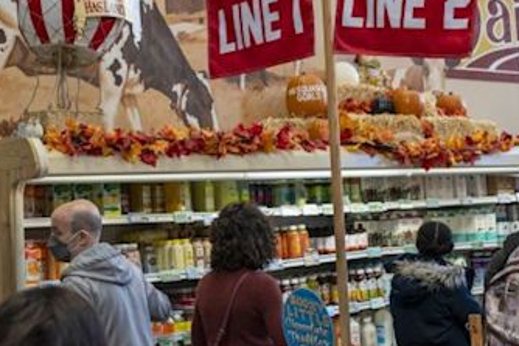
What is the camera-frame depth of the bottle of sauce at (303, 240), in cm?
630.7
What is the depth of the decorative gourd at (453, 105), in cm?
806.2
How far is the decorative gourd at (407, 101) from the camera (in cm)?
740.8
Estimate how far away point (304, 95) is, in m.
7.254
